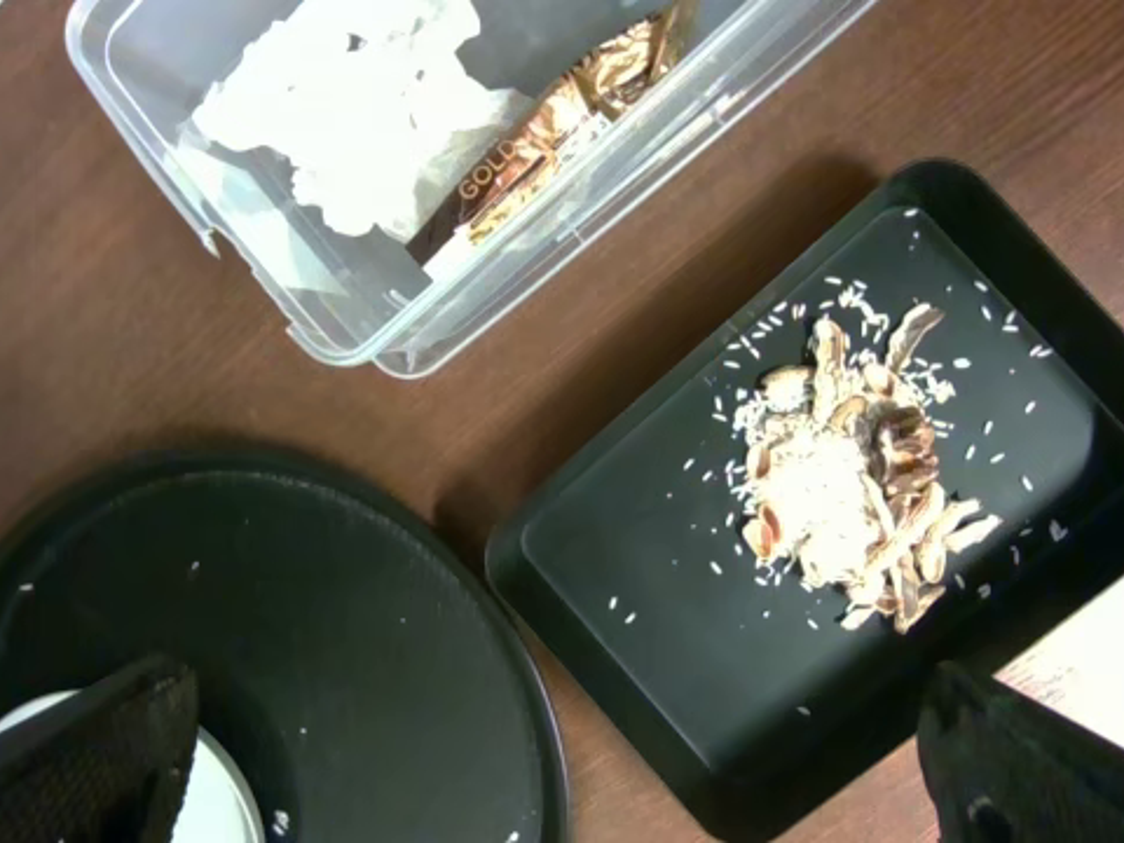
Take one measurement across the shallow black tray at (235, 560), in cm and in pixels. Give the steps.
True size ~ 17.6 cm
Edges: (245, 773), (312, 461)
Size in pixels = sqrt((312 - 245)**2 + (773 - 461)**2) = 319 px
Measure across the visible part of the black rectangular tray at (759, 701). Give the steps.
True size ~ 27.6 cm
Edges: (618, 723), (1094, 303)
Size in pixels = sqrt((1094 - 618)**2 + (723 - 303)**2) = 635 px
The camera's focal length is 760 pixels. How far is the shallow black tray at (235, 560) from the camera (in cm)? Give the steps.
Distance from the camera = focal length * true size / size in pixels = 760 * 17.6 / 319 = 41.9 cm
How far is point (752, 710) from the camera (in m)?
0.369
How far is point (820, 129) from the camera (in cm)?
35.7
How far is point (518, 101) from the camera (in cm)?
35.9
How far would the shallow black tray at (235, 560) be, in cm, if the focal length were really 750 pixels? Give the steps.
Distance from the camera = focal length * true size / size in pixels = 750 * 17.6 / 319 = 41.4 cm
